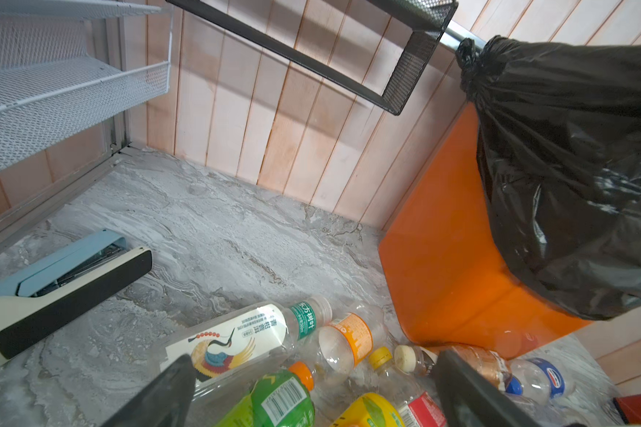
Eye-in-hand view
Suppose a toy car drives from the black bag at pixel (574,107) straight to the photo's right side. Does it have to cross the middle of the photo?
Answer:
no
Suppose the orange bin at pixel (459,298) gets nudged to the right in the picture; would it end up more centred?
Answer:
no
